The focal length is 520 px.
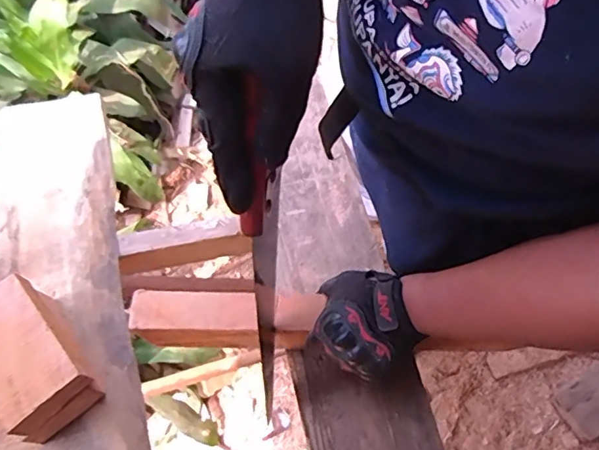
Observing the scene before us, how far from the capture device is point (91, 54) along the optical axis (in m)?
1.38

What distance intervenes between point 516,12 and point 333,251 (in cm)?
51.4

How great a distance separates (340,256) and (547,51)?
1.677 feet

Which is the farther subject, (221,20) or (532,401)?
(532,401)

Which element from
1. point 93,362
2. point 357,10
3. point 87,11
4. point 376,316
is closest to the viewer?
point 357,10

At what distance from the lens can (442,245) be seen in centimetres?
47.0

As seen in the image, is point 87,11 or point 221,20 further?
point 87,11

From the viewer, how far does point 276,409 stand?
4.432 feet

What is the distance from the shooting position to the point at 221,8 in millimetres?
316

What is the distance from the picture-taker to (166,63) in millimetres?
1365

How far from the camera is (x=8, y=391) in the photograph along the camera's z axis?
58.7 centimetres

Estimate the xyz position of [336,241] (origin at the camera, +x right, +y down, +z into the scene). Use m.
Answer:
(0.053, 0.023, 0.715)

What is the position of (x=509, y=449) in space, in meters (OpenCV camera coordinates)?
(0.492, 0.526, 1.163)

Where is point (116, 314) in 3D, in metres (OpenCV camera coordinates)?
(-0.239, 0.119, 0.716)

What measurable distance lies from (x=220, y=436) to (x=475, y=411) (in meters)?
0.68

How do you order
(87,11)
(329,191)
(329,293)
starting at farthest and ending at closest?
1. (87,11)
2. (329,191)
3. (329,293)

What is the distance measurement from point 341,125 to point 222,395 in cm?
117.7

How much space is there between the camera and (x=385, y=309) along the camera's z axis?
503 millimetres

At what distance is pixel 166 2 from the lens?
1364 mm

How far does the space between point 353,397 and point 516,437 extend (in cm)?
76.3

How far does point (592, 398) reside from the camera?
112.5 centimetres

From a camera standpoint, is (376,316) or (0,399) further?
(0,399)

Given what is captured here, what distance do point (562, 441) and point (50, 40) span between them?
145.0cm
